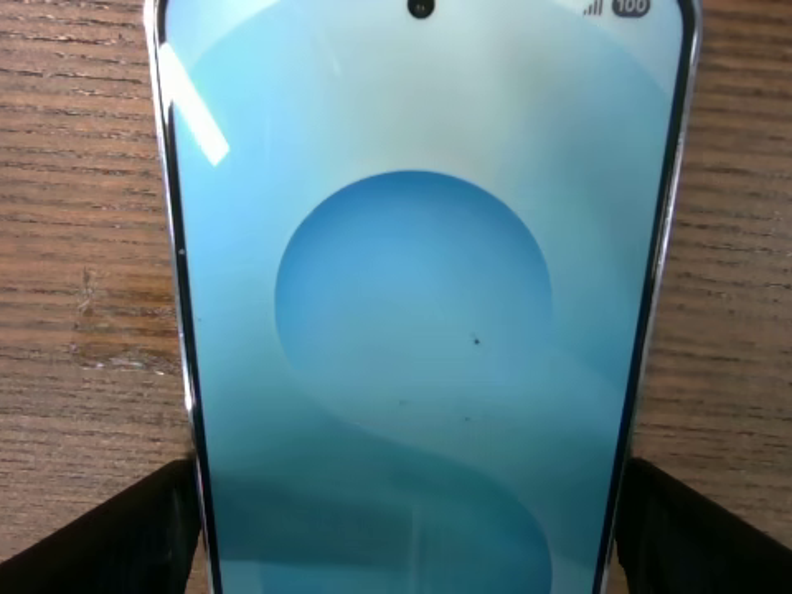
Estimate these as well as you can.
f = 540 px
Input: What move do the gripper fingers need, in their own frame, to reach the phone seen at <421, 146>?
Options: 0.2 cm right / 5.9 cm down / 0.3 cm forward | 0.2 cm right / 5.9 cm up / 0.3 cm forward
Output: 0.2 cm right / 5.9 cm up / 0.3 cm forward
